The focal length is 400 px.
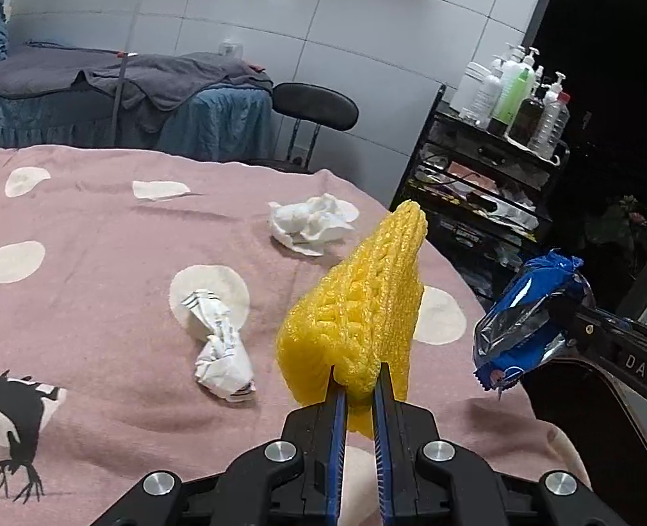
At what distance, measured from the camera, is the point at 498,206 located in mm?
790

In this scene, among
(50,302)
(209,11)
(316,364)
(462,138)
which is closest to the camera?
(316,364)

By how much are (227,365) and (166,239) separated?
0.476 ft

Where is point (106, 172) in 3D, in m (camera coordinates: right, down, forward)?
(-0.268, -0.112, 0.422)

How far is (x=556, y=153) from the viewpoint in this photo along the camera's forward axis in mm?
839

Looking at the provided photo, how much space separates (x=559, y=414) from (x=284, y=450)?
556 millimetres

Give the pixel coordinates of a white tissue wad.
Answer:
(309,225)

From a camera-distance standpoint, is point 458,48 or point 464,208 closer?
point 464,208

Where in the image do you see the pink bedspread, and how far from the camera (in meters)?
[72, 487], 0.142 meters

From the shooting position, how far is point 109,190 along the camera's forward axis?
0.391 metres

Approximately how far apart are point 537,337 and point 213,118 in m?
0.972

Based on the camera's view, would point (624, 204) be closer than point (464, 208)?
No

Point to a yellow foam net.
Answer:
[353,321]

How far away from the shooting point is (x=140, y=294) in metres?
0.284

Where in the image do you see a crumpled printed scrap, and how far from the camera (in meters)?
(222, 353), 0.263 meters

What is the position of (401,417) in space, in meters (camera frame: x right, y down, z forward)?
(0.018, 0.037, 0.088)

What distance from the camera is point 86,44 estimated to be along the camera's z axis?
1.553 m

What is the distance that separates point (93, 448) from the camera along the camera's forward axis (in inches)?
6.29

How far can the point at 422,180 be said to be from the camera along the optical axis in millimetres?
818

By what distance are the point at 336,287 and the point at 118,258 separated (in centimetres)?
25.5

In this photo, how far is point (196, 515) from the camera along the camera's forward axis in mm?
62
